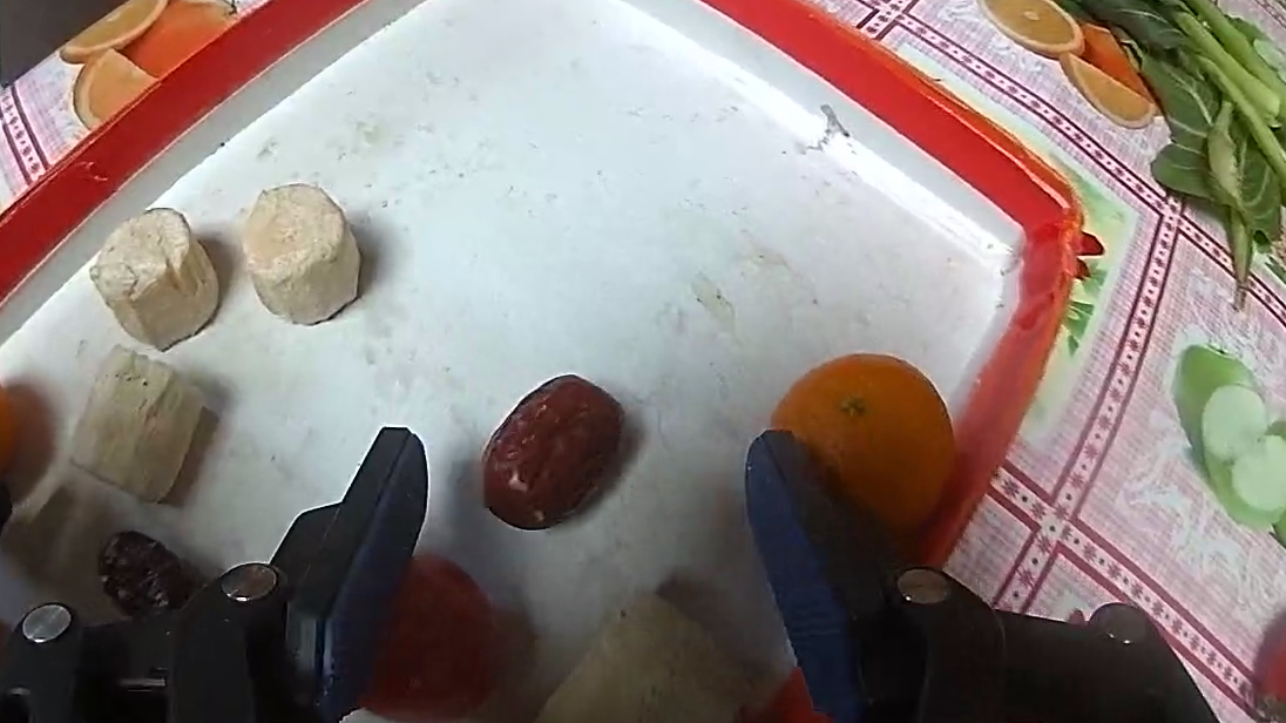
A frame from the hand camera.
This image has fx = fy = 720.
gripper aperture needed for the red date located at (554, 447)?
approximately 31 mm

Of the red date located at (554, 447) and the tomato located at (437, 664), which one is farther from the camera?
the red date

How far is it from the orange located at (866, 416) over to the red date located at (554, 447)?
approximately 56 mm

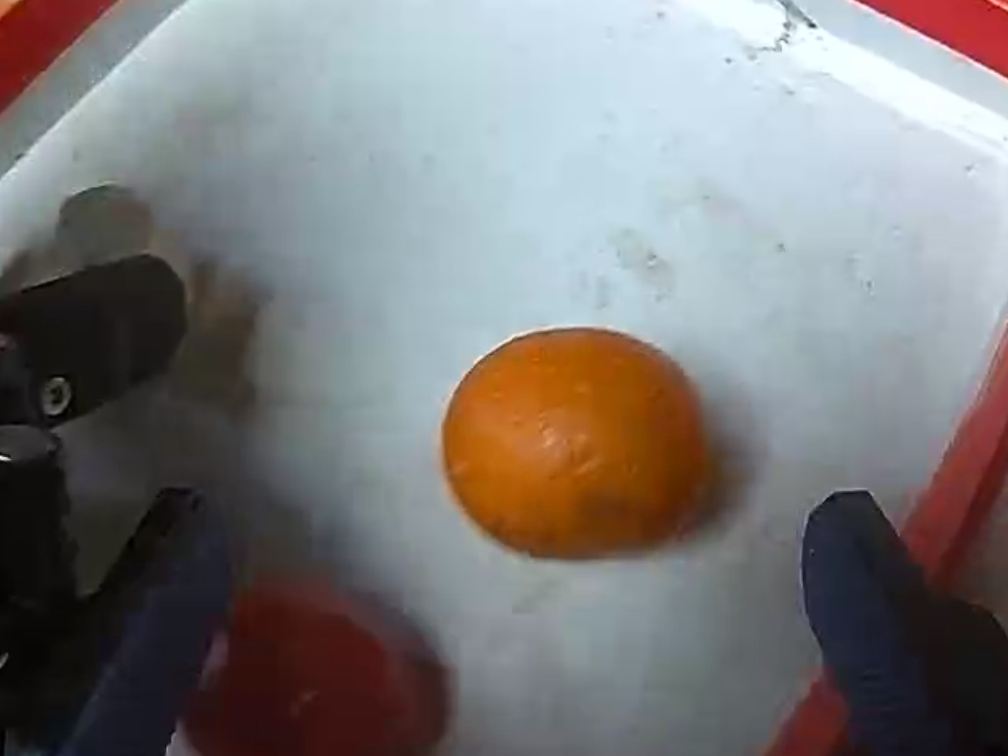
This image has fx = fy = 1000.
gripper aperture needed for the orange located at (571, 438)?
approximately 35 mm

